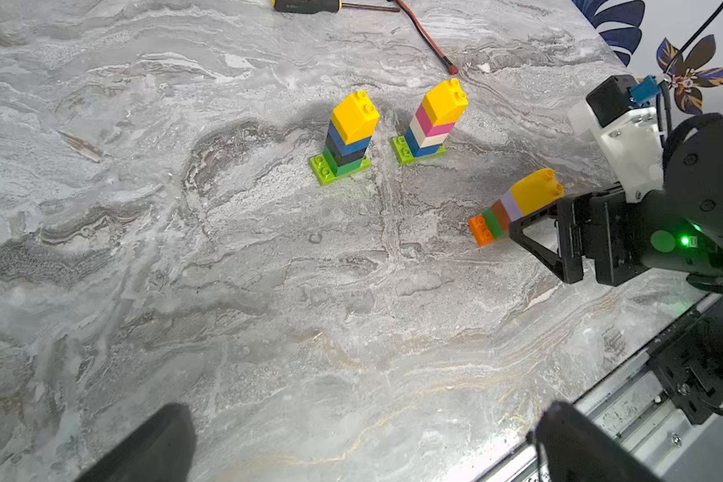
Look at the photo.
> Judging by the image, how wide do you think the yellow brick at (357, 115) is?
~4.2 cm
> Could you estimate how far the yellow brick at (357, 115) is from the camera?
~35.1 cm
